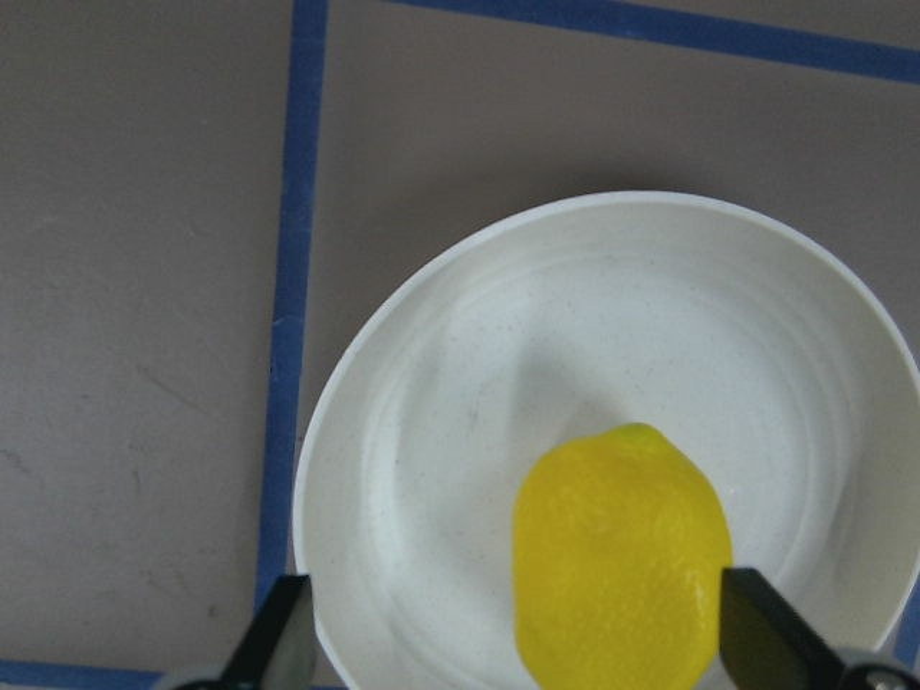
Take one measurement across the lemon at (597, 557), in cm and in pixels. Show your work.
Real size ~ 5.8 cm
Edge pixels: (513, 557), (730, 557)
Apparent size = 730 - 513 = 217 px
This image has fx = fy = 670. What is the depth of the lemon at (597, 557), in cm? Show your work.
Depth = focal length * real size / apparent size = 670 * 5.8 / 217 = 17.9 cm
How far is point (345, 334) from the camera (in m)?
0.215
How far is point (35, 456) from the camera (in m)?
0.218
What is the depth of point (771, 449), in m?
0.227
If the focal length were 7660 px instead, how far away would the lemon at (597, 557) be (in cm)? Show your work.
Depth = focal length * real size / apparent size = 7660 * 5.8 / 217 = 204.7 cm
